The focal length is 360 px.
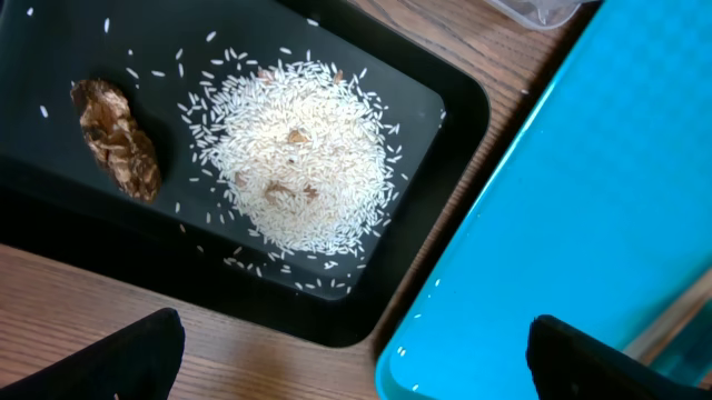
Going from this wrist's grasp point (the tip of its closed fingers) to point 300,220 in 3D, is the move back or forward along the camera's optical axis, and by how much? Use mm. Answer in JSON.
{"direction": "forward", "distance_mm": 146}

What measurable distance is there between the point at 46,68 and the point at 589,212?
36.9 cm

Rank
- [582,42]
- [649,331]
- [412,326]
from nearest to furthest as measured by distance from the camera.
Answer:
[582,42], [412,326], [649,331]

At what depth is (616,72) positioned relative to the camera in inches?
9.69

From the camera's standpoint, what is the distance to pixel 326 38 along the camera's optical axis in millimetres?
213

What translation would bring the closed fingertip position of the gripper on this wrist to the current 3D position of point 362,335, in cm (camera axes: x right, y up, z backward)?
(0.4, -5.5, -14.2)

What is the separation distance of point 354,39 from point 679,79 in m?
0.235

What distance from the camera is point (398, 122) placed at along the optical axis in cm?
23.5

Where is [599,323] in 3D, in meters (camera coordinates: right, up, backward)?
(0.212, -0.108, -0.315)

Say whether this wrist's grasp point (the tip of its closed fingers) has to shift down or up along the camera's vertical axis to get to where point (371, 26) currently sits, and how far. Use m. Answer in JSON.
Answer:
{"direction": "up", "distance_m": 0.127}

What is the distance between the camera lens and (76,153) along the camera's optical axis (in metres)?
0.211

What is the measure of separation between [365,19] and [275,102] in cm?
7.1

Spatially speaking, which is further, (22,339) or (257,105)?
(22,339)

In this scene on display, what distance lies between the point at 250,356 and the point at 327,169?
155mm

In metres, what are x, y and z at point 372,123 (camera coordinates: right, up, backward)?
(0.009, 0.049, -0.231)

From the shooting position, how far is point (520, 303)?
0.966ft

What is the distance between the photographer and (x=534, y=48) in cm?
23.7

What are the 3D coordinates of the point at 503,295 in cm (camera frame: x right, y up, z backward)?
(11.7, -7.6, -28.9)

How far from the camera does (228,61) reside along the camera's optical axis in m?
0.208

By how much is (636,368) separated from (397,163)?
18.8 centimetres

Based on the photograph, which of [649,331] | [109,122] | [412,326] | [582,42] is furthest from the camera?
[649,331]

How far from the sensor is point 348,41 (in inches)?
8.42

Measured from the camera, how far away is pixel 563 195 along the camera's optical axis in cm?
26.9

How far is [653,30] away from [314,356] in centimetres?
33.4

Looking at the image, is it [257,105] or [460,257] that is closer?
[257,105]

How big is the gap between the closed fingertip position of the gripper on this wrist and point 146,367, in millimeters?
49

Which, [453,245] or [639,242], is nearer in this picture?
[453,245]
